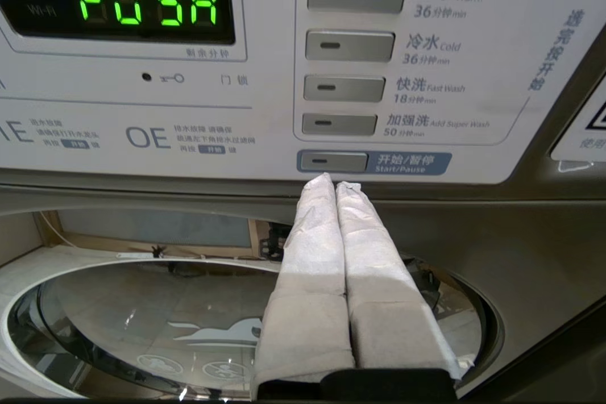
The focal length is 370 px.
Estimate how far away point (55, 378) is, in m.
0.43
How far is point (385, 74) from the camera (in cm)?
13.5
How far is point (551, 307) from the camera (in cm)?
27.1
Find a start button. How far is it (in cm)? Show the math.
Position in the image: (332, 162)
Edges: (299, 161), (366, 162)
Size in pixels = sqrt((366 - 299)**2 + (162 - 161)**2) = 67 px
Actual size ~ 3.0 cm
Distance from the camera = focal length * actual size / size in pixels = 370 * 3.0 / 67 = 16.6 cm
